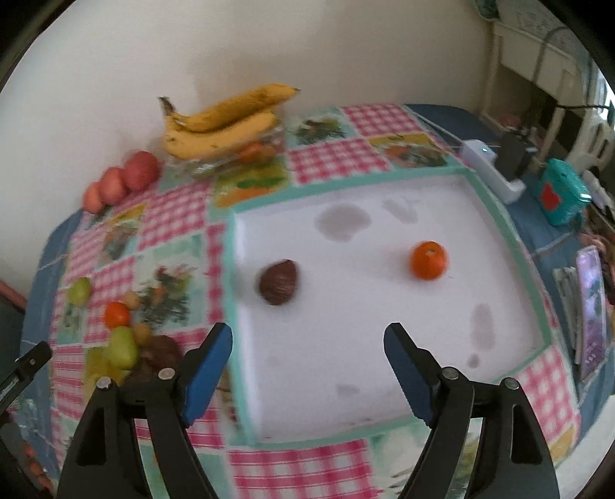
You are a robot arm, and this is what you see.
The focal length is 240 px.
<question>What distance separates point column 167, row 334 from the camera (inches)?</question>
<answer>~8.5 inches</answer>
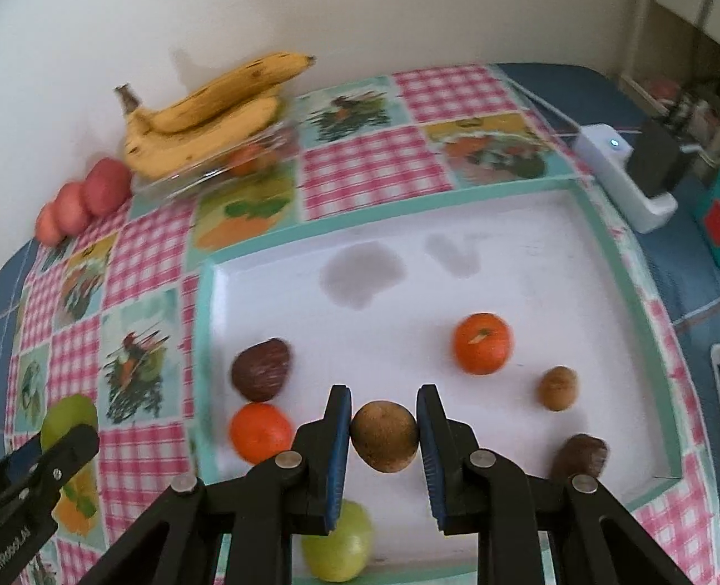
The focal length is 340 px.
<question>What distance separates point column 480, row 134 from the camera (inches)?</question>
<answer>~11.7 inches</answer>
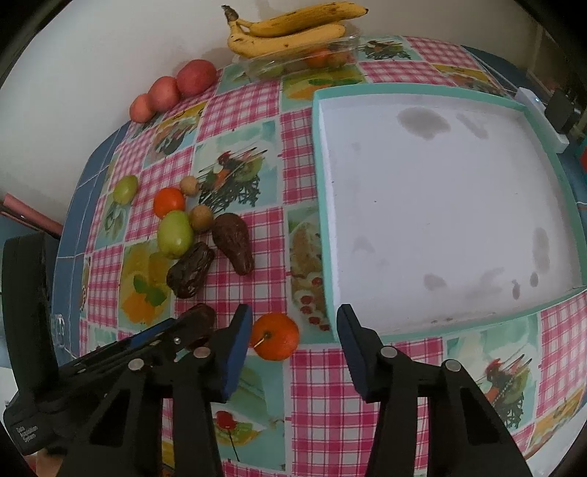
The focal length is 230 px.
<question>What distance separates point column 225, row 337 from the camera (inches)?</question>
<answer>~3.4 inches</answer>
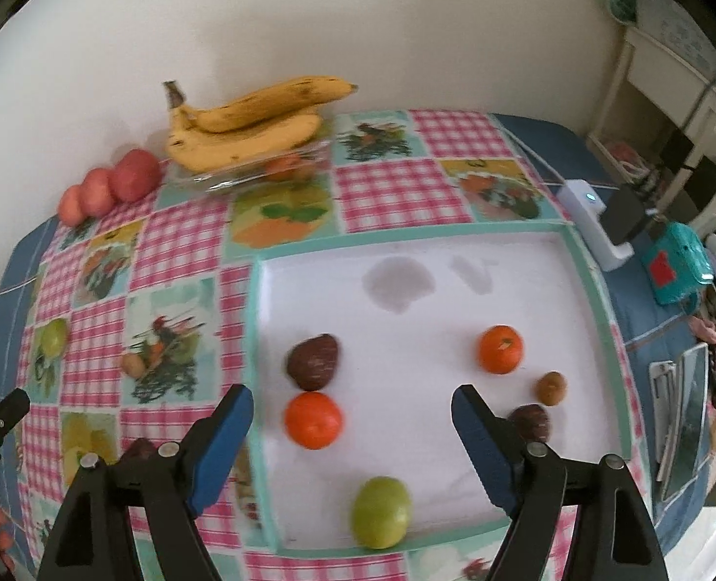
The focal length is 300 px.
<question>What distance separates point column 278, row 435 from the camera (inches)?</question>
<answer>~7.6 inches</answer>
